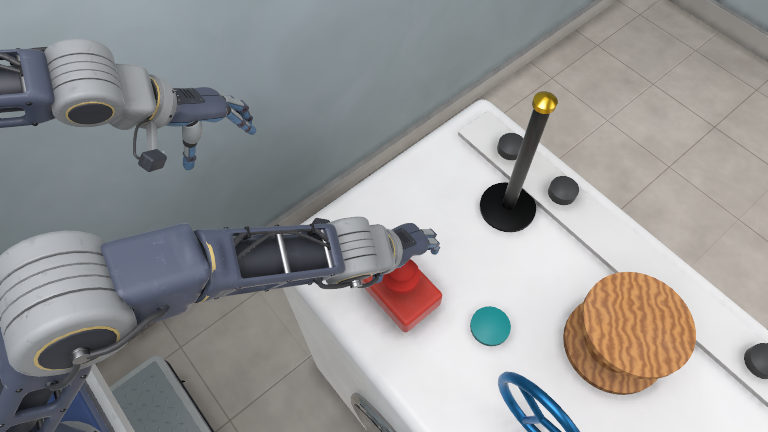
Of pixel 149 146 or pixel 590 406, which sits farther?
pixel 590 406

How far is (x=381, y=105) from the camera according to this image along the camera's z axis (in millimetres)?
1948

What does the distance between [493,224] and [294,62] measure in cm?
74.7

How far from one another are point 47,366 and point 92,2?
810 mm

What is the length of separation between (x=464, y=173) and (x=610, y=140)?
132.9 cm

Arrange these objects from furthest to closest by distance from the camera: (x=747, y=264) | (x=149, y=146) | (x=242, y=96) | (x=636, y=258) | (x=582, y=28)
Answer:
(x=582, y=28)
(x=747, y=264)
(x=242, y=96)
(x=636, y=258)
(x=149, y=146)

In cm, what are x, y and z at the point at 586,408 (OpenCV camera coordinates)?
(33.3, 31.7, 93.2)

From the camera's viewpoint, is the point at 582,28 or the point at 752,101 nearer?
the point at 752,101

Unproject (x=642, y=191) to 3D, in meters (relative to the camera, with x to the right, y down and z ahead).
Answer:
(0.972, -0.092, 2.131)

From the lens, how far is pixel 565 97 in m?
2.360

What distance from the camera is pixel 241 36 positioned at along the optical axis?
4.361ft

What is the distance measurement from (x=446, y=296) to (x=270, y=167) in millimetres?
920

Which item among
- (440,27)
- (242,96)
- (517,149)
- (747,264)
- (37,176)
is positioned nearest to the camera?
(517,149)

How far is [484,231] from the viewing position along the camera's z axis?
3.595 feet

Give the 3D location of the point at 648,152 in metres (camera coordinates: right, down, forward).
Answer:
(1.035, -0.249, 2.219)

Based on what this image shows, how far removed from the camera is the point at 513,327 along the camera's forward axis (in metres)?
1.001

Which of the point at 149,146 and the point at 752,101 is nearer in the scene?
the point at 149,146

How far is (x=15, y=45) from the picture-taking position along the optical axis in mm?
1003

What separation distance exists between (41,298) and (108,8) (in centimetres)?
80.9

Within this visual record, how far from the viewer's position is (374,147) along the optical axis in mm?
2118

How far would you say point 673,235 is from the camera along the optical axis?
2.039 metres

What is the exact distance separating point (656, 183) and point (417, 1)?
116.2 cm

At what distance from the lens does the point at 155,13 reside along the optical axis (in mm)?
1141
